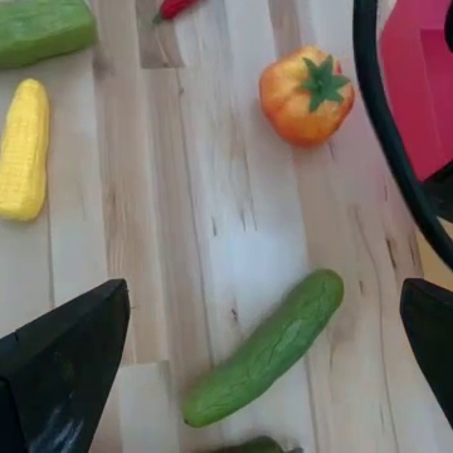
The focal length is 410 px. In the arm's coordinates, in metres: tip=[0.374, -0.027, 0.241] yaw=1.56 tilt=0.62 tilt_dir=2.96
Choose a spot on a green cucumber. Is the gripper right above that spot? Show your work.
Green cucumber: pixel (240, 379)
Spot straight below the gripper: (205, 322)
Offset right in the picture: about 0.024 m
Offset up in the picture: about -0.042 m
Picture right, in the arm's axes = (cos(yaw), sin(yaw)) = (cos(1.56), sin(1.56)) = (0.011, 1.000)
Picture up, in the arm's axes = (-sin(yaw), cos(yaw)) = (-1.000, 0.011)
Move = offset right * picture right + offset up * picture up = 0.024 * (0.011, 1.000) + (-0.042) * (-1.000, 0.011) = (0.042, 0.024) m
Target = tip + move = (0.374, -0.027) + (0.042, 0.024) = (0.416, -0.003) m
Distance to move = sqrt(0.042^2 + 0.024^2) = 0.048 m
Lined up (within 0.02 m)? 0.048 >= 0.02, so no
